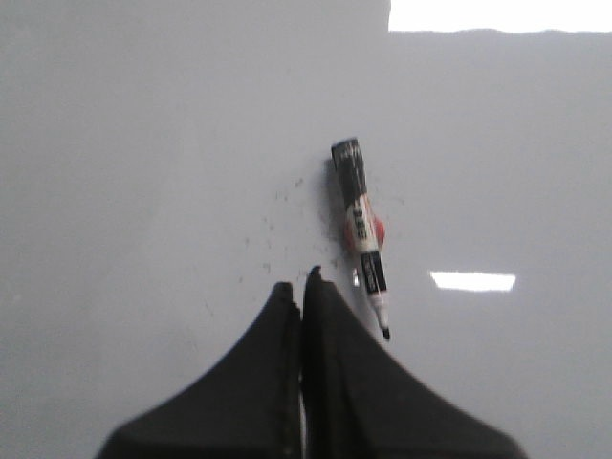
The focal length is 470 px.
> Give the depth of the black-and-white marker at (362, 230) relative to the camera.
12.9 inches
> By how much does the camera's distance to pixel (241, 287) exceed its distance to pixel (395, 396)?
10.8 inches
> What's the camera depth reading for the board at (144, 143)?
14.5 inches
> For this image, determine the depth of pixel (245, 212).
14.0 inches
